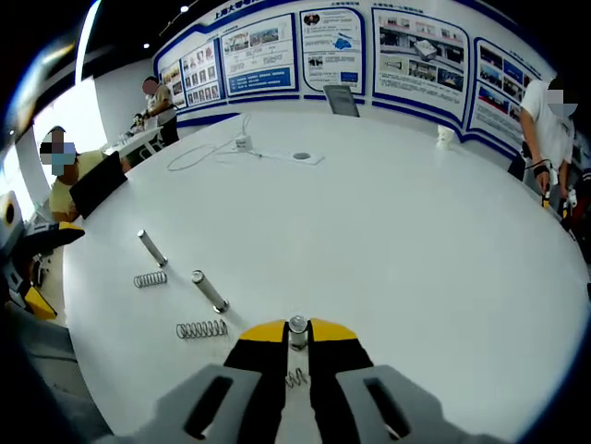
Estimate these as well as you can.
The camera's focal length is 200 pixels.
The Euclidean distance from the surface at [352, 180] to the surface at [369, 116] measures 185 cm.
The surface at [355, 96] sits 161 cm from the camera.
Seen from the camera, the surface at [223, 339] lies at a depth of 15 cm.
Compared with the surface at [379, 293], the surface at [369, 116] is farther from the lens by 151 cm.
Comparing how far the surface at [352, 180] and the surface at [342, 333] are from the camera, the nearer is the surface at [342, 333].
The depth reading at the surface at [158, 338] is 14 cm.
